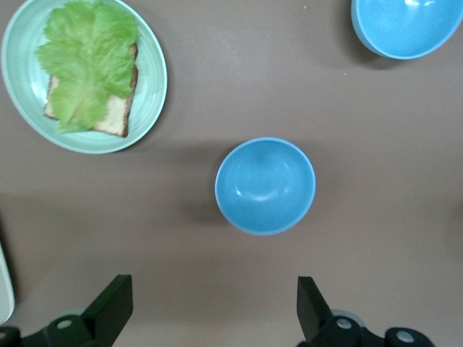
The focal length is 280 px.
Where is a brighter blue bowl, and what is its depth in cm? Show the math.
Position in the image: (265, 176)
Endpoints: (215, 186), (315, 186)
Size in pixels = 315 - 215 = 100 px
Actual size ~ 13.4 cm
Depth = focal length * actual size / size in pixels = 280 * 13.4 / 100 = 37.5 cm
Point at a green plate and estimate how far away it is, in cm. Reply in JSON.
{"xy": [26, 81], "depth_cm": 35.8}
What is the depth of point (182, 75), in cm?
38.3
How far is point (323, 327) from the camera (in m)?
0.107
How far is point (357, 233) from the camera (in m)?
0.458
